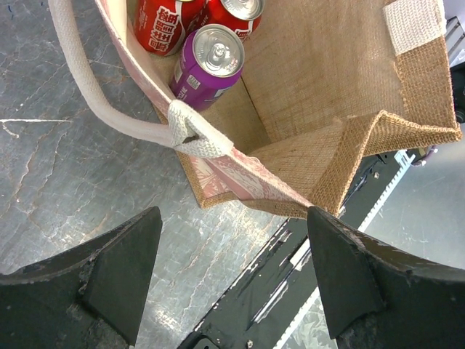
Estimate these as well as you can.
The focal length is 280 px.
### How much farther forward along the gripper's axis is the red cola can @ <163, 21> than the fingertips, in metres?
0.223

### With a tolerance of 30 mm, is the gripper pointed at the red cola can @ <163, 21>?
No.

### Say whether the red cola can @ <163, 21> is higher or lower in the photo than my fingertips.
Higher.

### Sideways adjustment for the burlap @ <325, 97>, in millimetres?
95 to the right

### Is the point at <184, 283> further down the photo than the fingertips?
Yes.

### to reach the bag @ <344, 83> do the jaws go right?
Yes.

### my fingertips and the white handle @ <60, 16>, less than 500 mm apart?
Yes.

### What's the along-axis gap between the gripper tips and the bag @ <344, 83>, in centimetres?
15.0

